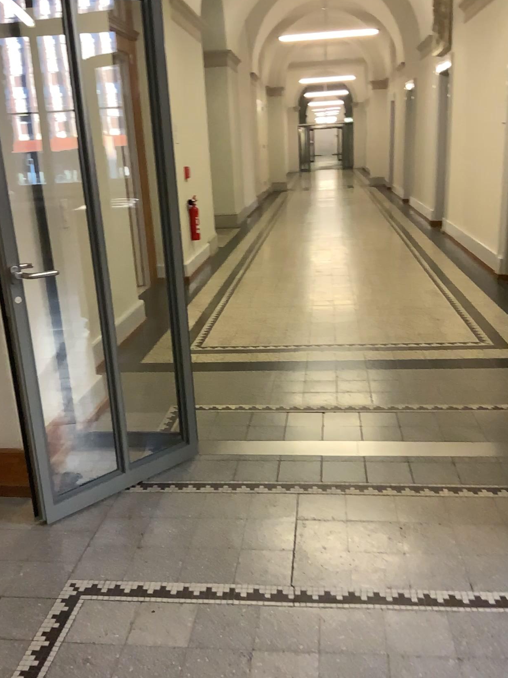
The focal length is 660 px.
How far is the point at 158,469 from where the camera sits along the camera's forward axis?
3042 millimetres

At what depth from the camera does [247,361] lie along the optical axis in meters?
4.52

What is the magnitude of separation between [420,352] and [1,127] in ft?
10.3

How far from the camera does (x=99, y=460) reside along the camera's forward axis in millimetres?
3107

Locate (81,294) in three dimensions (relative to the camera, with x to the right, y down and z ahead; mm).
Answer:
(-929, -243, 3515)

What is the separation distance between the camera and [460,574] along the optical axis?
7.45 feet

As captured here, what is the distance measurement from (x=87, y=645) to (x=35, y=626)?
21 cm

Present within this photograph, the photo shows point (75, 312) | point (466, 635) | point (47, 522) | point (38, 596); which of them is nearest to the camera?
point (466, 635)

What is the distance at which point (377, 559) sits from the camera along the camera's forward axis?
93.4 inches

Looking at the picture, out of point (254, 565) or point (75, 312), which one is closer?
point (254, 565)

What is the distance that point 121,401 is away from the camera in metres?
2.92

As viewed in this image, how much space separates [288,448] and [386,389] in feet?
3.19

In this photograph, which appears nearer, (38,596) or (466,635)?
(466,635)

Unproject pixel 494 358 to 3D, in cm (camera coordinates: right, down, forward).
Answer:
(159, 13, 436)

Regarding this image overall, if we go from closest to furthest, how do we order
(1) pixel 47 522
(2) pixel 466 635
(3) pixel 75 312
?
(2) pixel 466 635, (1) pixel 47 522, (3) pixel 75 312

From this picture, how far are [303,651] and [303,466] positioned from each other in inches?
46.1

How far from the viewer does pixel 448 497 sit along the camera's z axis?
2.75m

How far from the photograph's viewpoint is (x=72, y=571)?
7.81 ft

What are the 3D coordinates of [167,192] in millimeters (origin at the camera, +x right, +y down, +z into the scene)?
(-370, -630, 2804)

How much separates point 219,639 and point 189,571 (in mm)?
364

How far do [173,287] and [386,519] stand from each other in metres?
1.34

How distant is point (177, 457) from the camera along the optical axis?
123 inches
